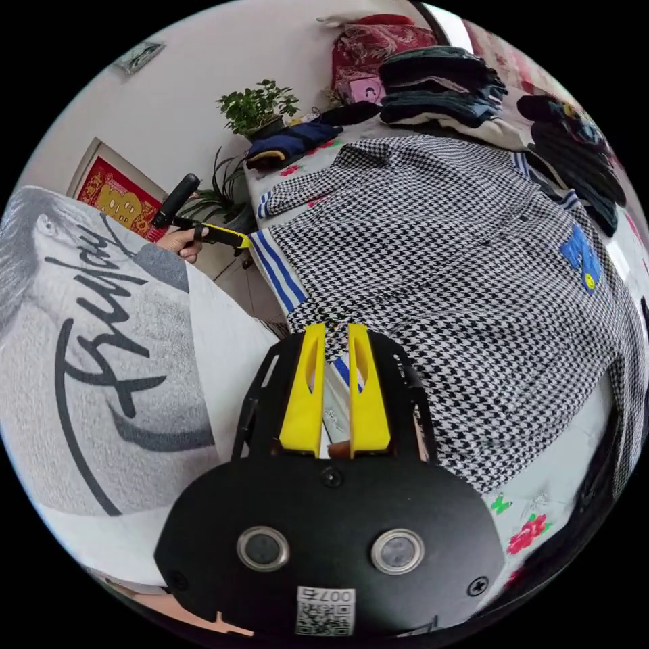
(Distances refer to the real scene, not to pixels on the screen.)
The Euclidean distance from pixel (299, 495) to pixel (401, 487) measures 1.1 in.
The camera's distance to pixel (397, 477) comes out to 1.7 in.
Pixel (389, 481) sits 1.6 in from the camera.
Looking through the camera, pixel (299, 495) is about 1.6 in away.
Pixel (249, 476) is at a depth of 1.7 in.
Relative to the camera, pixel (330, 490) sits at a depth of 1.6 in.
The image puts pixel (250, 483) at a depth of 1.7 in.
